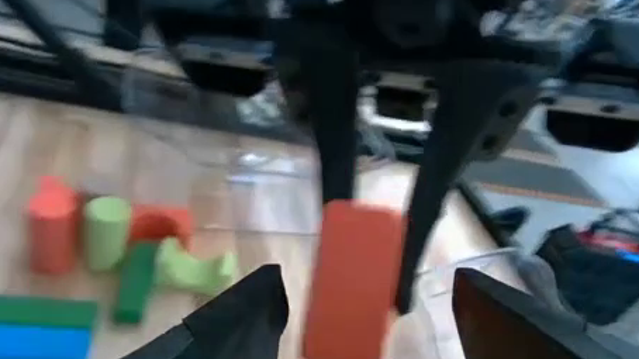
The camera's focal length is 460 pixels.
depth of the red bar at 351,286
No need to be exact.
Maybe 11 centimeters.
